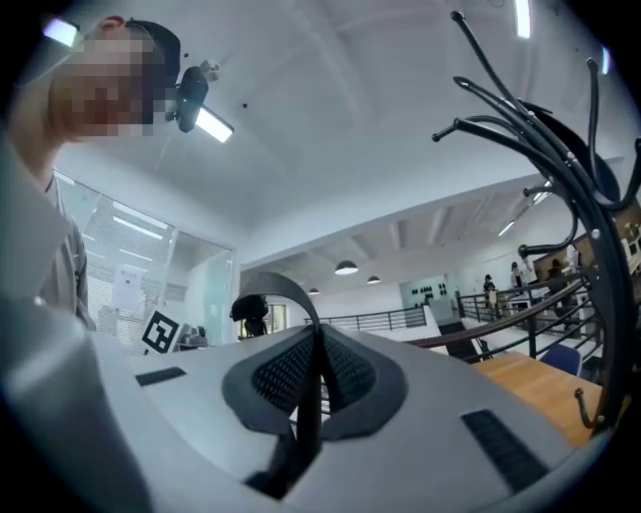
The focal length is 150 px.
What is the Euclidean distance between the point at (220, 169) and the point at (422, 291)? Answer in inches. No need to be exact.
294 in.

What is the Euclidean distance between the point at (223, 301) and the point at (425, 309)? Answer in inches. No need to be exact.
257 in.

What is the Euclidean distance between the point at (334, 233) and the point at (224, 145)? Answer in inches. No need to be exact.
83 in.

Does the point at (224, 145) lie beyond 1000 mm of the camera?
Yep.

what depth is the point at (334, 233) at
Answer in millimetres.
1624 mm.

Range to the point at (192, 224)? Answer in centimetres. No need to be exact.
188 cm.

